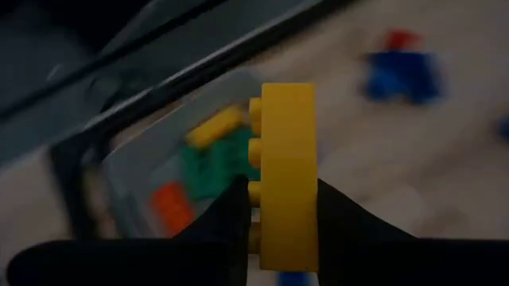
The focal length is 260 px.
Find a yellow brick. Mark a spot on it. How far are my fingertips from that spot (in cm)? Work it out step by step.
Where the fingertips would meet: at (280, 190), depth ≈ 11.0 cm
Yellow brick: at (289, 243), depth ≈ 8.6 cm
Forward = object depth − fingertip depth = 8.6 − 11.0 = -2.4 cm
Right of the fingertips ≈ 0.1 cm
Down from the fingertips ≈ 1.4 cm
Distance = √(forward² + right² + down²) = √((-2.4)² + 0.1² + 1.4²) = 2.8 cm
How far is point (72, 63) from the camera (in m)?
1.496
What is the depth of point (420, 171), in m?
0.306
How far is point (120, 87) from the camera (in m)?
1.416
